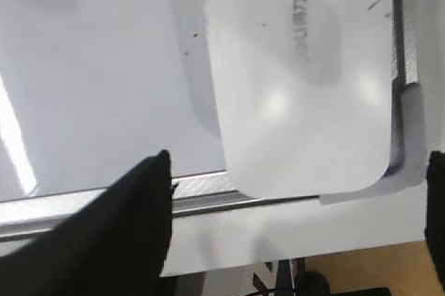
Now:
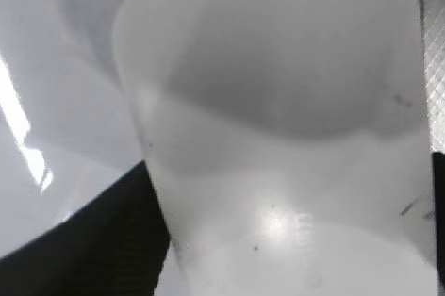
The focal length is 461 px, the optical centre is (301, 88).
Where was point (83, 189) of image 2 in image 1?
[110, 51]
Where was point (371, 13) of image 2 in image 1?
out of view
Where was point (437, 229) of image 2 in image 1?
on the gripper
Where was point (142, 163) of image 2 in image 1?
on the gripper
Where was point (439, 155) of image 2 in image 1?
on the gripper
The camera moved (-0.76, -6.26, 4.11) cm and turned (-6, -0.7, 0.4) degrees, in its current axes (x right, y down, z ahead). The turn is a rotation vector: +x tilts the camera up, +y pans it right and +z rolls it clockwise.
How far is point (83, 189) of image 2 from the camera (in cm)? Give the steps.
Match in image 1: (110, 51)
Lens distortion: small
Corrected for the turn = (110, 51) rotated by (6, 0.7, -0.4) degrees = (114, 3)
Disparity in y = 3 - 189 = -186 px
Pixels from centre = 3 - 88 = -85 px
Depth = (focal length * move down - pixels from centre * move ahead) / disparity = (461 * (-6.26) - (-85) * 4.11) / (-186) = (-2885.86 - (-349.35)) / (-186) = -2536.51 / (-186) = 13.6 cm
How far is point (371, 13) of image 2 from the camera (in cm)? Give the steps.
Match in image 1: out of view, so can't triangulate
Depth by eye ≈ 8.8 cm
